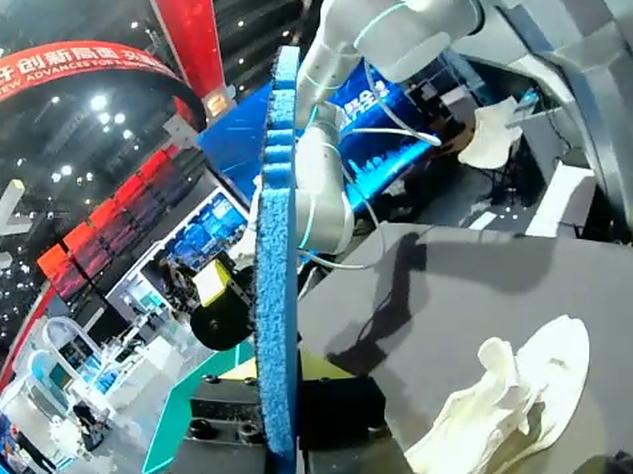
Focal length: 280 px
Prompt: Is it pixel 451,341 or pixel 217,92 that's farther from the camera?
Response: Pixel 217,92.

Prompt: the depth at pixel 61,230 in cm?
Response: Approximately 505cm.

Prompt: Pixel 156,194 — depth in cm?
Response: Approximately 611cm.

Prompt: Would pixel 113,260 be farther from the viewpoint than pixel 504,287?
Response: Yes.

Prompt: What's the distance from my viewpoint to pixel 255,136 in cm?
Response: Approximately 231cm.

Prompt: How distant is pixel 61,230 from pixel 217,92 in cm?
Response: Approximately 541cm.

